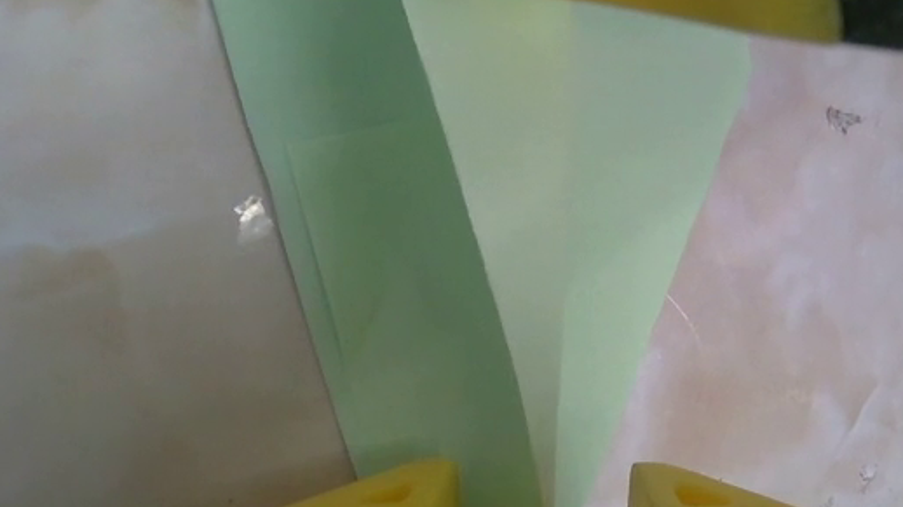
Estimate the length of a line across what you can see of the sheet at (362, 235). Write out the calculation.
True size ≈ 2.6 cm
Edge pixels: (288, 258), (464, 205)
Size in pixels = √((464 − 288)² + (258 − 205)²) = 184 px
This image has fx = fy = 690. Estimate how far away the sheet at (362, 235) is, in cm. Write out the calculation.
Distance = focal length × true size ÷ size in pixels = 690 × 2.6 ÷ 184 = 9.8 cm
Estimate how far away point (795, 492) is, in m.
0.14
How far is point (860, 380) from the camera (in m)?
0.16
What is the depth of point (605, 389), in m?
0.12
